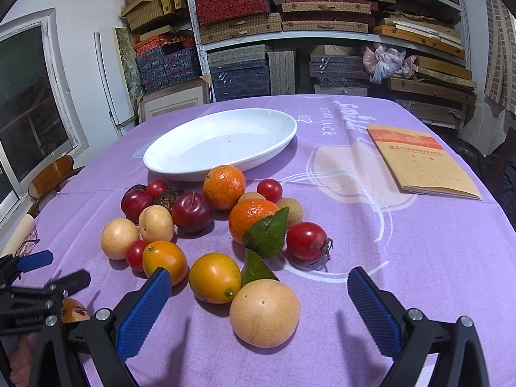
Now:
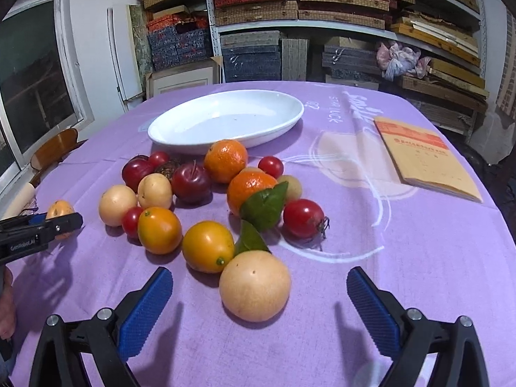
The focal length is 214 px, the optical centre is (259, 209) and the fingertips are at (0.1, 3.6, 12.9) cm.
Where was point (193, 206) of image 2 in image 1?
[196, 236]
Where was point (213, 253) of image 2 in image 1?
[221, 285]
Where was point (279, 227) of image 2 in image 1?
[283, 251]
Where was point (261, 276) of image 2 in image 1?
[271, 306]
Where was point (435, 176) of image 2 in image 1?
[432, 180]
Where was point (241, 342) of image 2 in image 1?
[255, 367]
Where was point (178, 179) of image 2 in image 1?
[178, 210]
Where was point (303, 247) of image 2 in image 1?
[309, 269]
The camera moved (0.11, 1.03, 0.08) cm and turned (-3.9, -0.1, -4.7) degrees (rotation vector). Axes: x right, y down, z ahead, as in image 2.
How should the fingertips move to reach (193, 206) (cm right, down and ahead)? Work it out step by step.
Same point in image 1: (196, 236)
Lens distortion: small
Without the rotation = (196, 236) rotated by (3.9, 0.1, 4.7) degrees = (195, 216)
Parallax in y = 216 - 206 = 10 px
Pixels from centre = 216 - 209 = 7 px
Depth = (focal length × move down - pixels from centre × move ahead) / parallax = (214 × 1.03 - 7 × 0.08) / 10 = (220.42 - 0.56) / 10 = 219.86 / 10 = 22.0 cm
Right of the camera = (x - centre x) × depth / focal length = (193 - 259) × 22.0 / 214 = -6.8 cm
Down from the camera = (y - centre y) × depth / focal length = (206 - 209) × 22.0 / 214 = -0.3 cm
Offset = (right, down, depth) - fingertips = (-6.8, -0.3, 22.0) - (0.1, 3.6, 12.9) = (-6.9, -3.9, 9.1) cm
Between the fingers? no
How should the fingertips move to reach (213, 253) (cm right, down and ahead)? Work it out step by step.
Same point in image 1: (221, 285)
Lens distortion: too large to triangulate
Depth by eye ≈ 13.5 cm
Right of the camera ≈ -3.0 cm
Down from the camera ≈ 2.9 cm
Offset = (right, down, depth) - fingertips = (-3.0, 2.9, 13.5) - (0.1, 3.6, 12.9) = (-3.1, -0.7, 0.6) cm
Between the fingers? maybe
